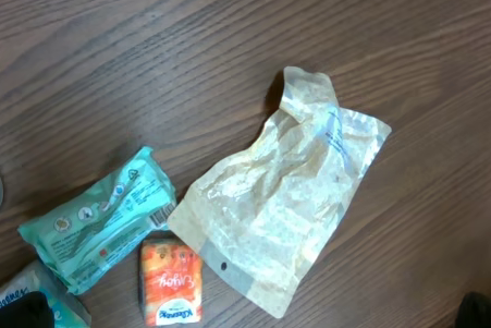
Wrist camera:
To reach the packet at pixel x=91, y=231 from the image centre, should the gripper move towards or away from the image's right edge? away from
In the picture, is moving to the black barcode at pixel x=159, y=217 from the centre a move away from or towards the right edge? away from
